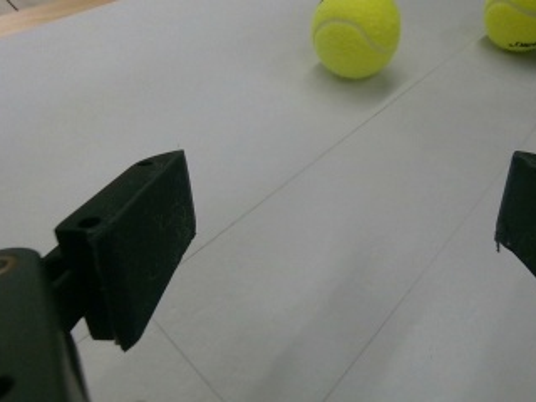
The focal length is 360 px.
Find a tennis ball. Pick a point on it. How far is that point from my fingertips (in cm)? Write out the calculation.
Where the fingertips would meet: at (339, 185), depth ≈ 10.8 cm
Tennis ball: at (355, 24), depth ≈ 24.1 cm
Forward = object depth - fingertip depth = 24.1 - 10.8 = 13.3 cm
Right of the fingertips ≈ 1.7 cm
Down from the fingertips ≈ -11.3 cm
Total distance = √(forward² + right² + down²) = √(13.3² + 1.7² + (-11.3)²) = 17.5 cm
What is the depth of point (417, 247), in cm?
19.2
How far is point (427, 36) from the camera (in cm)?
34.3
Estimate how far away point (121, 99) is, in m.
0.26
